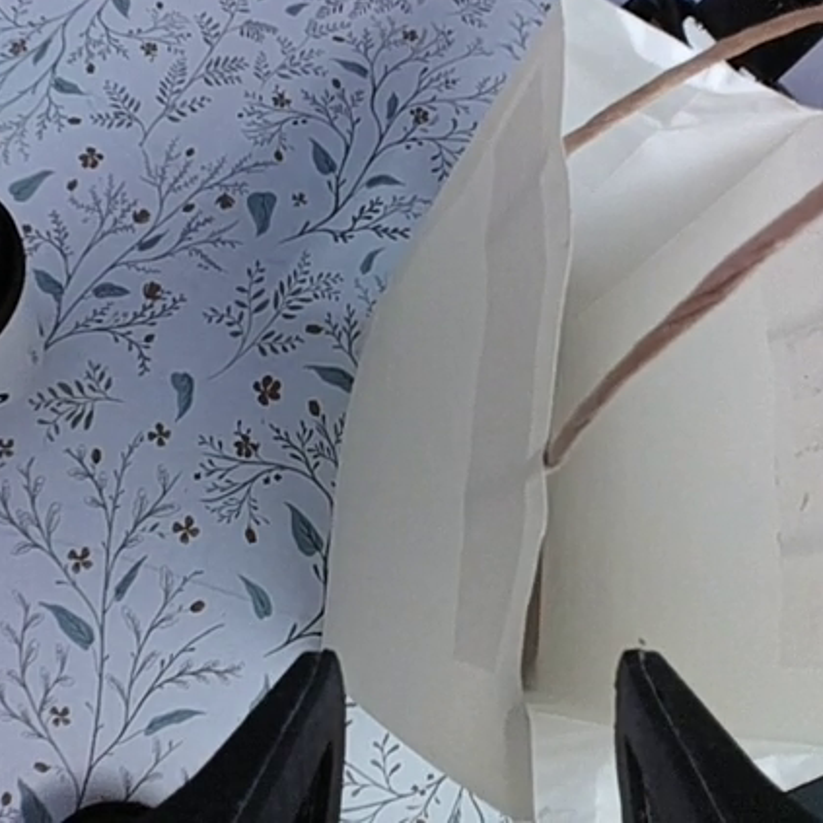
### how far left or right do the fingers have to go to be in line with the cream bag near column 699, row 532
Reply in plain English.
Looks like 3.2 in to the right.

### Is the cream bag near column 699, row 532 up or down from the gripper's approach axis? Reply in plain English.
Move the gripper down.

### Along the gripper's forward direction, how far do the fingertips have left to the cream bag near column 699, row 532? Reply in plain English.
About 4.6 in, forward only.

